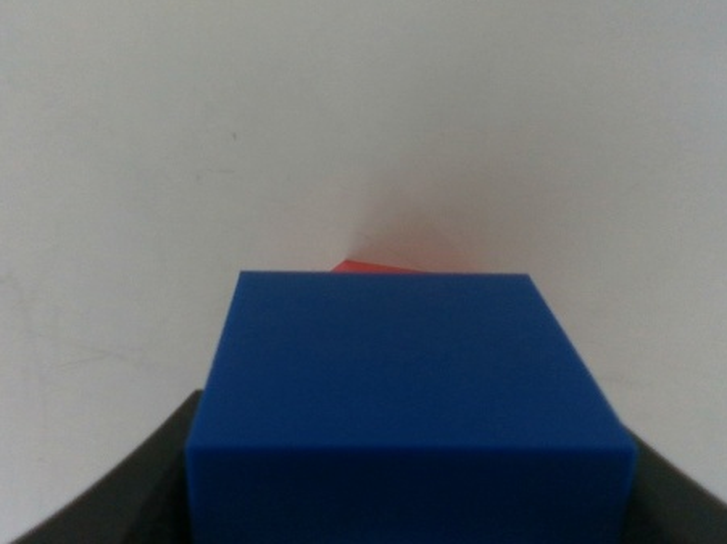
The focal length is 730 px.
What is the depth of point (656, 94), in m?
0.234
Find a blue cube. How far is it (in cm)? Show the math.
Pixel: (407, 391)
Edges: (199, 408), (610, 408)
Size in pixels = 610 - 199 = 411 px
Actual size ≈ 6.0 cm
Depth = focal length · actual size / size in pixels = 730 · 6.0 / 411 = 10.7 cm
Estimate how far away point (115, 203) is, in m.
0.241
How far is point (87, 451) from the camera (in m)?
0.252
